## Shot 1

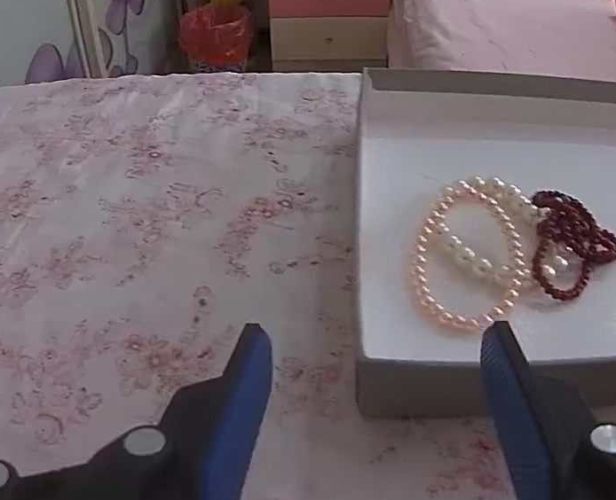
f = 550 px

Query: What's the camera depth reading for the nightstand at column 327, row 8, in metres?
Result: 1.77
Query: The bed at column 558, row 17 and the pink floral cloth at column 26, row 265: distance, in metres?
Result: 1.46
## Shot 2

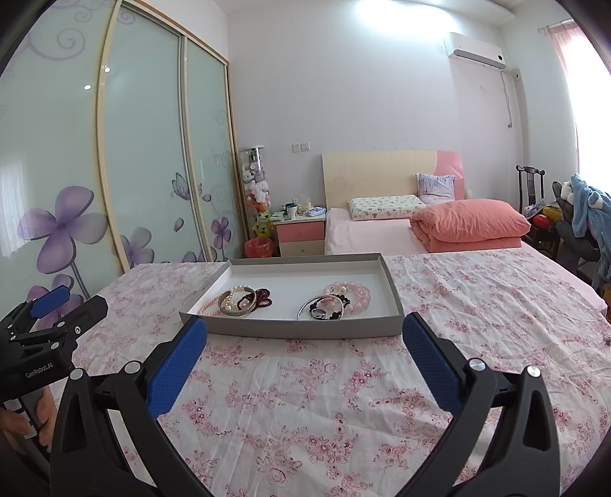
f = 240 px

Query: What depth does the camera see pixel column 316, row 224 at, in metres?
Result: 2.06
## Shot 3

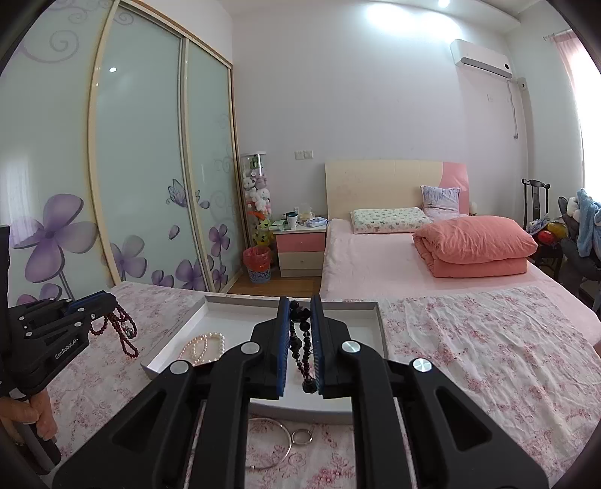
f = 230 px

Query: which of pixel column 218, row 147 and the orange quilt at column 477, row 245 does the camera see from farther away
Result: pixel column 218, row 147
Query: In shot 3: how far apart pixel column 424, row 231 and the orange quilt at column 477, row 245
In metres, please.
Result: 0.39
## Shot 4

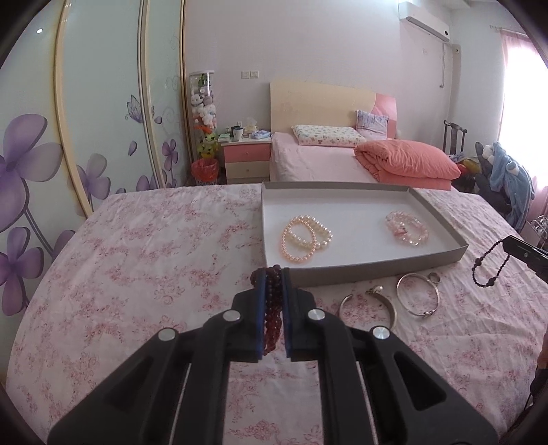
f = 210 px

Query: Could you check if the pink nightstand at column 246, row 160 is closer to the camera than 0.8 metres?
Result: No.
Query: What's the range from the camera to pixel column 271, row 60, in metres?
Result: 1.65
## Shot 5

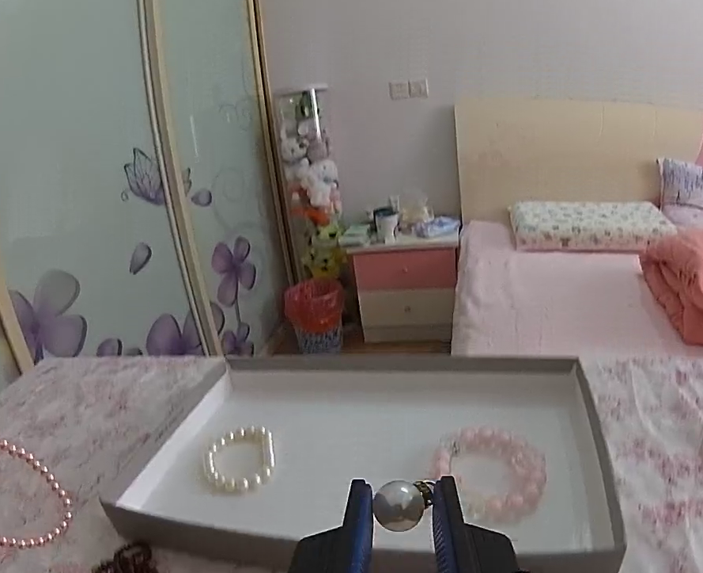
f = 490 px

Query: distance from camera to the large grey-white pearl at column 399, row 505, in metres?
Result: 0.11
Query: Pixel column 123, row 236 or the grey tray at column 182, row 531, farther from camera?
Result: pixel column 123, row 236
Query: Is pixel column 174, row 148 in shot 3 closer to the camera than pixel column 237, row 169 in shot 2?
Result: Yes.
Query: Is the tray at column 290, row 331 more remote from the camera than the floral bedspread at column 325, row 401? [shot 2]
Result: Yes.
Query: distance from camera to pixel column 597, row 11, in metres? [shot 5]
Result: 1.77
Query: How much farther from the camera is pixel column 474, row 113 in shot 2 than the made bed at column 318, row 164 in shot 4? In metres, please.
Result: 0.40
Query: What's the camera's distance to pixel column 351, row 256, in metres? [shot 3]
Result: 1.39
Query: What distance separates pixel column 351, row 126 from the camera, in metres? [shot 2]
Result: 2.06
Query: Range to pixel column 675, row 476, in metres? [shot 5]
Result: 0.26
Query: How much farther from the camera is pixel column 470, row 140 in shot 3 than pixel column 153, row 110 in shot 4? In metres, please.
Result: 0.57
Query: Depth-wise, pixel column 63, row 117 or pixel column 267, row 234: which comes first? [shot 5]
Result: pixel column 63, row 117
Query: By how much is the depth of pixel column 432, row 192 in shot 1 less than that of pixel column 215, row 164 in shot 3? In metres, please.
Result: 1.56
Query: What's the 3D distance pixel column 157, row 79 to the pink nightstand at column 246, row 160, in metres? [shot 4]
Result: 1.11
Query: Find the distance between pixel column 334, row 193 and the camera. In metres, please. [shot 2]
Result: 2.22
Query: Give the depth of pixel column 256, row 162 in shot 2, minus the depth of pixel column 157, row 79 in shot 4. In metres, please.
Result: 0.96
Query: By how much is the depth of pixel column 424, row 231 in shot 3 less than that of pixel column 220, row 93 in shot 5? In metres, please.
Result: 0.62
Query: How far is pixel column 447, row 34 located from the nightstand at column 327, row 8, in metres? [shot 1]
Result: 0.71
